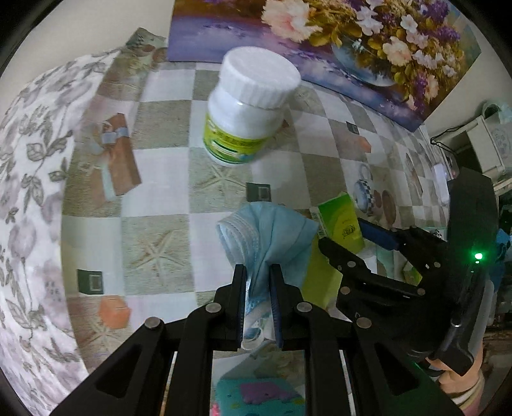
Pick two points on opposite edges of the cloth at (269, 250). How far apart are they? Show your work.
Actual size ≈ 5.8 cm
Endpoints: (231, 264), (314, 235)
Size in the image = √((314 − 231)² + (264 − 235)²) = 88 px
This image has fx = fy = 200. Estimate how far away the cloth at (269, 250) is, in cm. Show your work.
Depth = focal length × actual size / size in the image = 200 × 5.8 / 88 = 13.2 cm
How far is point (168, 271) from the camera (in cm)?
14.8
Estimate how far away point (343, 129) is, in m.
0.252
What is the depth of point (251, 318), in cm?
12.2
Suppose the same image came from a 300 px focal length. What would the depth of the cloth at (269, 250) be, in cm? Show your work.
Depth = focal length × actual size / size in the image = 300 × 5.8 / 88 = 19.8 cm
